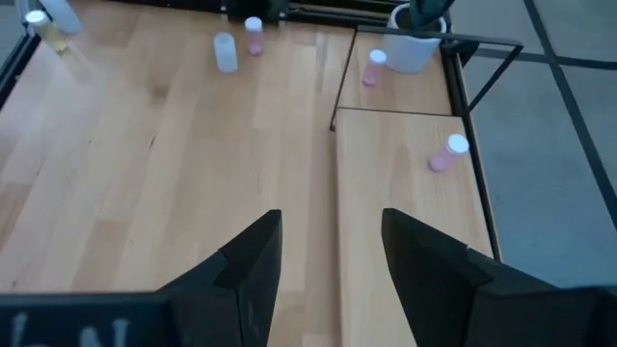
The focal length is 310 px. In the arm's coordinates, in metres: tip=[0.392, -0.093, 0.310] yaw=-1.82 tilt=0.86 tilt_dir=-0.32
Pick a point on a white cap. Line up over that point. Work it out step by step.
White cap: at (457, 146)
Going straight down, the gripper lands at: (293, 304)
Offset right in the image ≈ 0.194 m
Offset up in the image ≈ 0.173 m
Image right, in the arm's axes = (cos(yaw), sin(yaw)) = (cos(-1.82), sin(-1.82)) = (-0.247, -0.969)
Image up, in the arm's axes = (-sin(yaw), cos(yaw)) = (0.969, -0.247)
Move = offset right * image right + offset up * image up = 0.194 * (-0.247, -0.969) + 0.173 * (0.969, -0.247) = (0.120, -0.231) m
Goal = tip + move = (0.392, -0.093) + (0.120, -0.231) = (0.512, -0.324) m
Length of the move = sqrt(0.120^2 + (-0.231)^2) = 0.260 m
Lined up to begin with (within 0.02 m)? 0.260 >= 0.02, so no
